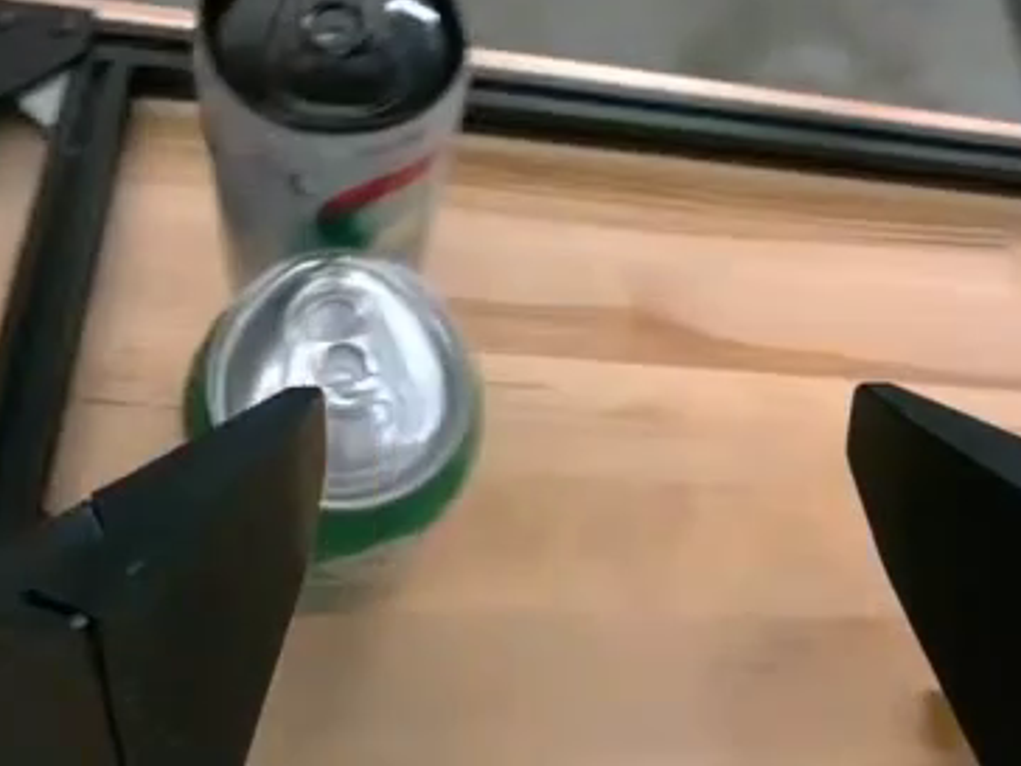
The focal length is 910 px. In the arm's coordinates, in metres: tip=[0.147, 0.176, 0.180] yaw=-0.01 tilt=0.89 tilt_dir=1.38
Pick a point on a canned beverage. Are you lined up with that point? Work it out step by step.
Canned beverage: at (329, 29)
Spot straight below the gripper: (410, 650)
Offset right in the image ≈ -0.040 m
Offset up in the image ≈ 0.101 m
Image right, in the arm's axes = (cos(yaw), sin(yaw)) = (cos(-0.01), sin(-0.01)) = (1.000, -0.010)
Image up, in the arm's axes = (-sin(yaw), cos(yaw)) = (0.010, 1.000)
Move = offset right × image right + offset up × image up = -0.040 × (1.000, -0.010) + 0.101 × (0.010, 1.000) = (-0.039, 0.101) m
Goal = tip + move = (0.147, 0.176) + (-0.039, 0.101) = (0.108, 0.277) m
Distance to move = √((-0.039)² + 0.101²) = 0.108 m
Lined up (within 0.02 m)? 0.108 ≥ 0.02, so no
